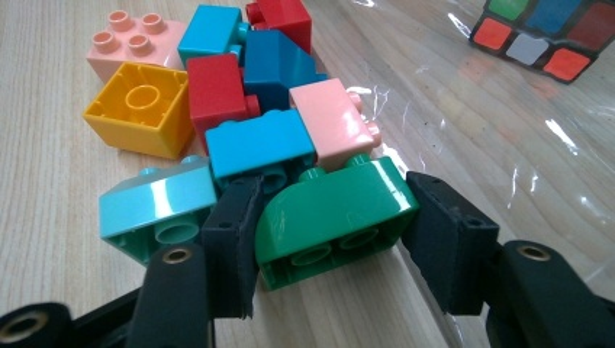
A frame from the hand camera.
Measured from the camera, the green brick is 8 cm away.
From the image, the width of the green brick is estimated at 4 cm.
